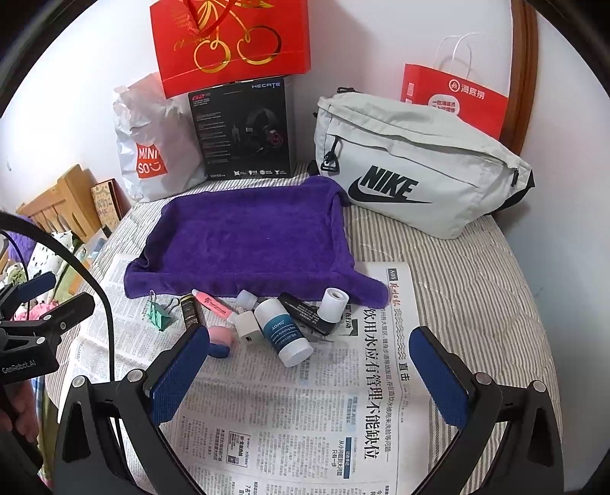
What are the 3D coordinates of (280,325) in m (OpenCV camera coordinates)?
(-0.032, 0.071, 0.241)

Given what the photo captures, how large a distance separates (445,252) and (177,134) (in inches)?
22.63

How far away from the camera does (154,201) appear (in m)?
0.490

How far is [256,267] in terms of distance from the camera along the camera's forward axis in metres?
0.334

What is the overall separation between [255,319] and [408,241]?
0.896 ft

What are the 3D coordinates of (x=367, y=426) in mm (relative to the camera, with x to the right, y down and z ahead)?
(59, 173, 192)

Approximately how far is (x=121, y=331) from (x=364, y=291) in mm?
363

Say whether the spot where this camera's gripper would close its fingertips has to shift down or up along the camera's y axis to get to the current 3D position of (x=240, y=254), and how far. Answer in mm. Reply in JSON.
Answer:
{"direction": "up", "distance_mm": 44}

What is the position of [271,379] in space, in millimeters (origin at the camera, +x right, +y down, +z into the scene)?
(-43, 132, 230)

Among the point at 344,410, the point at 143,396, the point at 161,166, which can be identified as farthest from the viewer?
the point at 161,166

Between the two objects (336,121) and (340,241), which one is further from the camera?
(336,121)

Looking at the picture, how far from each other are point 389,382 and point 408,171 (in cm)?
29.9

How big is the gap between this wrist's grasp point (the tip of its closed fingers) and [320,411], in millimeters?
141

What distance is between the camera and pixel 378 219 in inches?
16.01

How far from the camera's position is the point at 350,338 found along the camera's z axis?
0.264 m

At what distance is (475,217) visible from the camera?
1.067 ft

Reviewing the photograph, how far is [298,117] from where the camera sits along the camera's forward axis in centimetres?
47.8

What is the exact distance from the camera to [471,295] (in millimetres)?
290

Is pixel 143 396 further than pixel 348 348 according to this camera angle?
No

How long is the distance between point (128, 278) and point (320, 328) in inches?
12.04

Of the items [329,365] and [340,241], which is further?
[340,241]

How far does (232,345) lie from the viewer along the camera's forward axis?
0.260m

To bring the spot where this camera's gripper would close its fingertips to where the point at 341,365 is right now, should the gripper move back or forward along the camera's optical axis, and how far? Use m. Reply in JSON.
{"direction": "forward", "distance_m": 0.113}

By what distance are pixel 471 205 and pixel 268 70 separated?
0.422m

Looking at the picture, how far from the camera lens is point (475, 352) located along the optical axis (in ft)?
0.759

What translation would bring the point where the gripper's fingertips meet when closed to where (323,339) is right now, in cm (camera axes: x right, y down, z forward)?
(1.5, 5.9, 13.5)

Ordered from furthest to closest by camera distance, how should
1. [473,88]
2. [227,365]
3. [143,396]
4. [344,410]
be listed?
[473,88]
[227,365]
[344,410]
[143,396]
